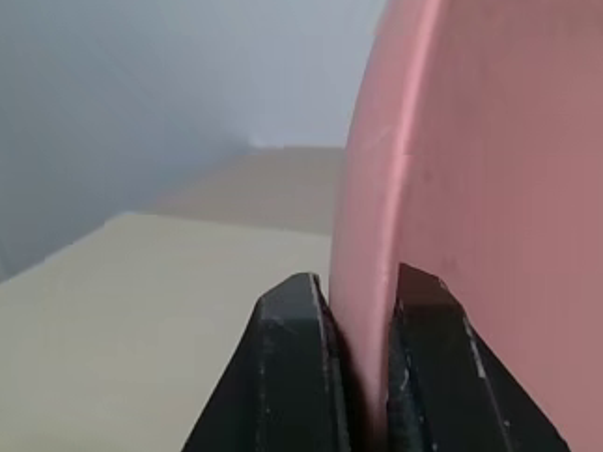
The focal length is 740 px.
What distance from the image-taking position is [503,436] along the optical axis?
0.213 feet

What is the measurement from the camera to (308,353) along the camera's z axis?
0.070 m

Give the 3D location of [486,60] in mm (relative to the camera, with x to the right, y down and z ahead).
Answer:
(30, -27, 123)

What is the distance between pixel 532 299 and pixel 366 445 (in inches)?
2.92

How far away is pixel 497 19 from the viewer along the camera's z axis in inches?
4.88

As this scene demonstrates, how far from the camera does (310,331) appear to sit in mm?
73

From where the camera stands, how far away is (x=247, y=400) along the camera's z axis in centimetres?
6.7

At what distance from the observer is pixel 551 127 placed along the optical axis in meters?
0.141

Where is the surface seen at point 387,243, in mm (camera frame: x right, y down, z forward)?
(8, 2, 73)

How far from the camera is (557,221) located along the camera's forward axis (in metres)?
0.142

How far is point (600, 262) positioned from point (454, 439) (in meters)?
0.104

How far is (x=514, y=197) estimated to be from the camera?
0.131 metres

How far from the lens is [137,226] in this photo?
0.806 metres

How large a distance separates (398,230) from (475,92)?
2.20 inches

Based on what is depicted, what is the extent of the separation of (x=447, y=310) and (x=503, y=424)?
14 mm

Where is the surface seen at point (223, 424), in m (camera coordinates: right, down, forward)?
(-0.007, 0.018, 0.066)
